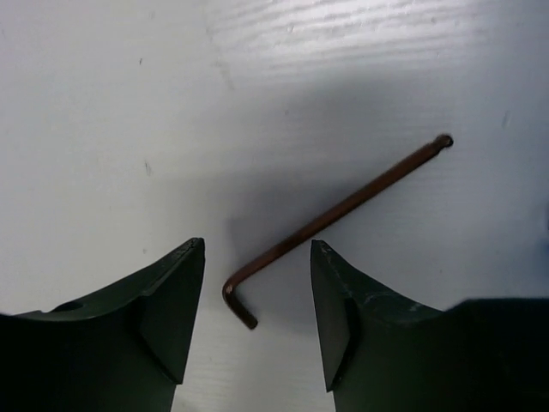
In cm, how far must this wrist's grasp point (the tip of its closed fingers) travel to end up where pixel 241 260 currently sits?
4.2

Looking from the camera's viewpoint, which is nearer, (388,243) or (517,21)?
(517,21)

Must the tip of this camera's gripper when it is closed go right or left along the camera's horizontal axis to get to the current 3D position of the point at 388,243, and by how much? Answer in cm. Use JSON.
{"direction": "right", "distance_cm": 6.5}

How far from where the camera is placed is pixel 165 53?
0.504 ft

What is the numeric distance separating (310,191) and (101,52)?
0.12 meters

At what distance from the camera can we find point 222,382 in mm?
230

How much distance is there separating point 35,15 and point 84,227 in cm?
11.2

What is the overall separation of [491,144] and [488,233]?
42mm

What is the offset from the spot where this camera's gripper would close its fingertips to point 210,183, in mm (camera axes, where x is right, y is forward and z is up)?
(-24, 25, 30)

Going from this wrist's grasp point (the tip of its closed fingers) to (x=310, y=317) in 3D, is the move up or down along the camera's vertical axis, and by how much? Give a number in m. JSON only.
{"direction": "down", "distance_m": 0.045}

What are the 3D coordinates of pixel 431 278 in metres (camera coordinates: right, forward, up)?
(0.082, 0.168, -0.035)

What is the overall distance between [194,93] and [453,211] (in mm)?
132

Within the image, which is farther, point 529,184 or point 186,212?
point 186,212

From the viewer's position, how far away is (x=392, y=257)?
0.17 m

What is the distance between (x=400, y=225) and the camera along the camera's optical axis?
0.16 meters

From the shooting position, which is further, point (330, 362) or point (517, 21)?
point (517, 21)

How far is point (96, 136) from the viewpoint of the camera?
0.18 meters

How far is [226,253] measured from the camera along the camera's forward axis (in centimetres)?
18.8

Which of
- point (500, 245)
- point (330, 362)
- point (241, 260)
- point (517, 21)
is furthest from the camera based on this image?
point (241, 260)

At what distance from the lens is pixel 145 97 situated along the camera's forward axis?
16.4 cm

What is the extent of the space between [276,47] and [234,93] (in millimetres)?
27

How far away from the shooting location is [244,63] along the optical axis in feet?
0.49

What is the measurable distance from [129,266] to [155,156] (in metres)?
0.08

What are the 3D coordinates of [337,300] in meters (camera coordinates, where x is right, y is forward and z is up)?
(0.017, 0.085, -0.023)

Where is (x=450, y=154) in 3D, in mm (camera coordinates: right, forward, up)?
(79, 145, 24)

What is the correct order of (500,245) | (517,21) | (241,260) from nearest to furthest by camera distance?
(517,21)
(500,245)
(241,260)

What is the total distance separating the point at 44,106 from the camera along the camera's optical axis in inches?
6.98
